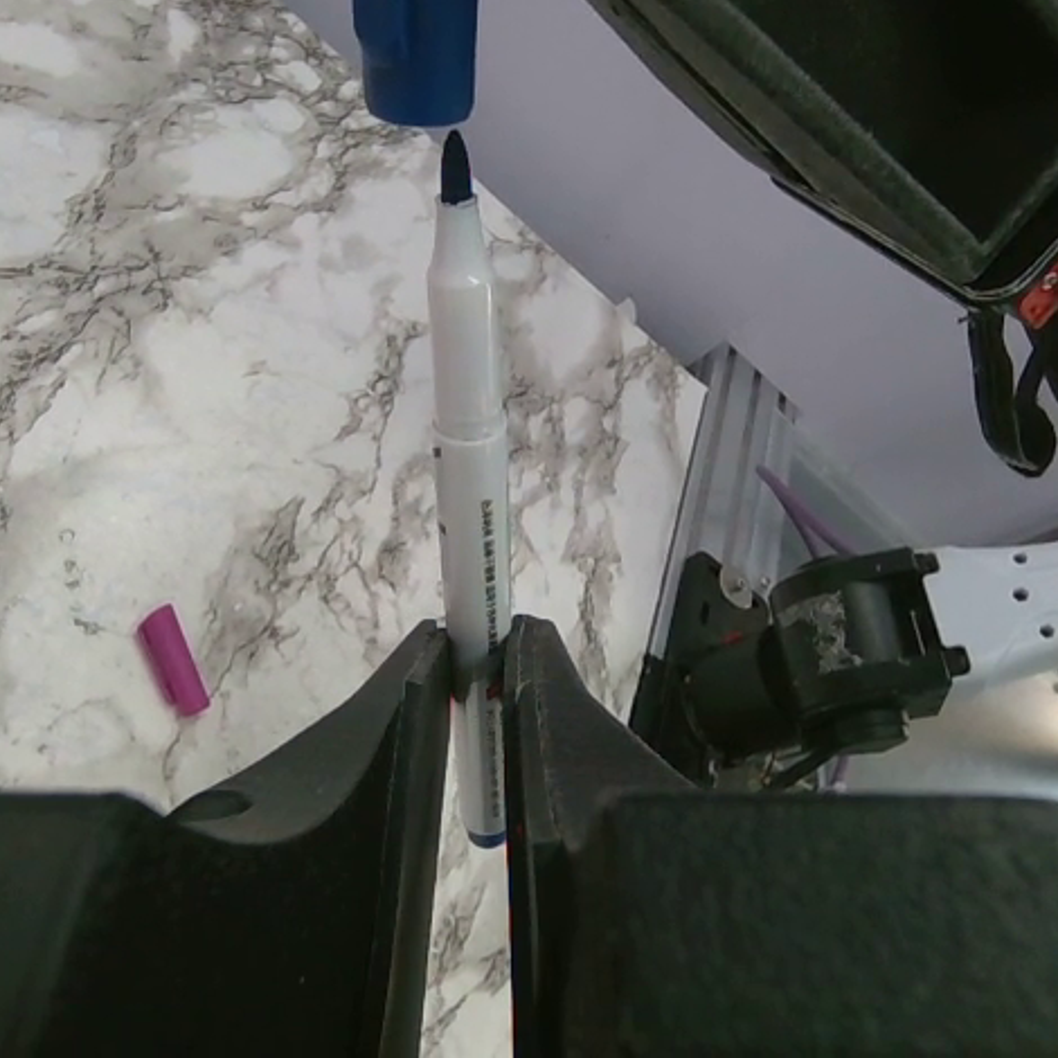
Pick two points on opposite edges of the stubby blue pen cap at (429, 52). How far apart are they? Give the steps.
True span ≈ 1.0 cm
Endpoints: (363, 52), (473, 52)
Span in the image = 473 − 363 = 110 px
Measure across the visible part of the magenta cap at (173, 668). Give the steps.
True span ≈ 4.0 cm
Endpoints: (152, 614), (192, 714)
Span in the image = √((192 − 152)² + (714 − 614)²) = 108 px
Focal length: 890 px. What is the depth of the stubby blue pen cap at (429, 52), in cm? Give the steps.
Distance = focal length × true span ÷ span in the image = 890 × 1.0 ÷ 110 = 8.1 cm
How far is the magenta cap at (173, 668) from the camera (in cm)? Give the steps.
Distance = focal length × true span ÷ span in the image = 890 × 4.0 ÷ 108 = 33.0 cm
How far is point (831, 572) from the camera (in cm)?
40.9
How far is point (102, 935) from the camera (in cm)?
3.2
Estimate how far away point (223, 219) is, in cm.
43.7
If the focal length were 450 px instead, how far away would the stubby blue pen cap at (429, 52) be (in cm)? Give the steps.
Distance = focal length × true span ÷ span in the image = 450 × 1.0 ÷ 110 = 4.1 cm
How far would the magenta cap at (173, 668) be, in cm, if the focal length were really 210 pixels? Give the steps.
Distance = focal length × true span ÷ span in the image = 210 × 4.0 ÷ 108 = 7.8 cm
